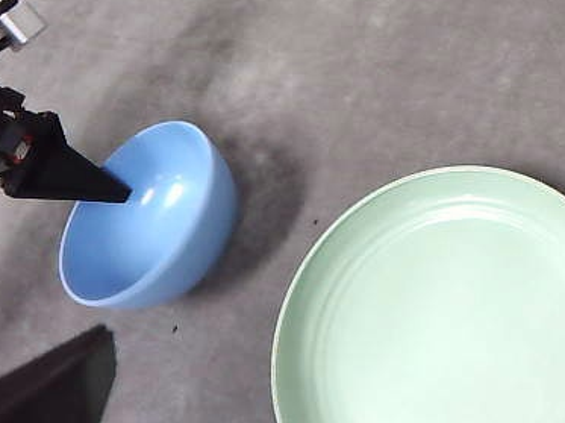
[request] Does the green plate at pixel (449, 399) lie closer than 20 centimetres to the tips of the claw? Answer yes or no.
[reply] No
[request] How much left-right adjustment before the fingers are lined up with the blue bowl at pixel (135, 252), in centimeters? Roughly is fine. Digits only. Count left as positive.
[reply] +16
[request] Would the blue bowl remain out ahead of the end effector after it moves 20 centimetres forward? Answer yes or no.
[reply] Yes
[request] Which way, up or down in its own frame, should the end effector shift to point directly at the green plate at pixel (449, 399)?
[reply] down
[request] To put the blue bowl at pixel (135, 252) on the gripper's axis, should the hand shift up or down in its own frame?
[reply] down
